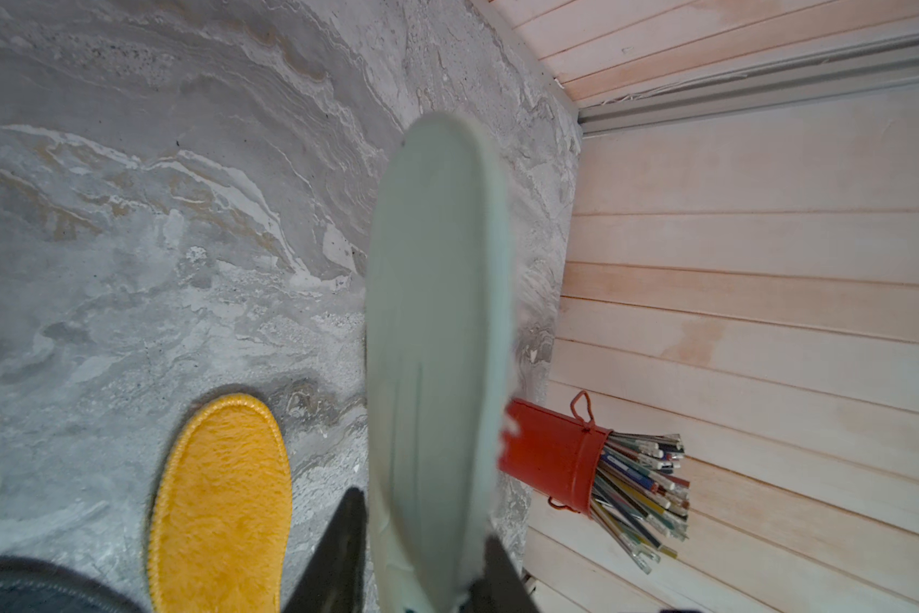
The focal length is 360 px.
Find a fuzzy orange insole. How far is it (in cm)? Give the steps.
Pixel: (220, 523)
Edge pixels: (156, 501), (291, 508)
Apparent size = √((291 − 156)² + (508 − 501)²) = 135 px
Physical size ≈ 7.8 cm
Distance from the camera = focal length × physical size / apparent size = 360 × 7.8 / 135 = 20.8 cm
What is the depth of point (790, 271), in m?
0.427
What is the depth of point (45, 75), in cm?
13.8
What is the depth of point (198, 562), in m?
0.194
